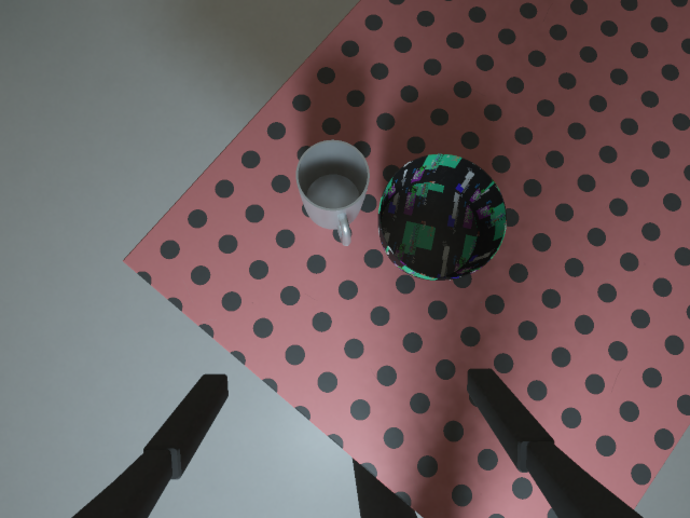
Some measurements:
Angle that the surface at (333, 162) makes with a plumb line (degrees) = 2
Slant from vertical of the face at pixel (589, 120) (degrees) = 90
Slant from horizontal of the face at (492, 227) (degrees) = 84
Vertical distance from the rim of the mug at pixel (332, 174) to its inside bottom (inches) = 3.8
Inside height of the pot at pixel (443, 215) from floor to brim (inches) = 3.0
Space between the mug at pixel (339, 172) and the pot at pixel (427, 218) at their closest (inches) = 0.7
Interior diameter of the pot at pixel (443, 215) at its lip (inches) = 5.6
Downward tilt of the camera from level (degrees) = 81
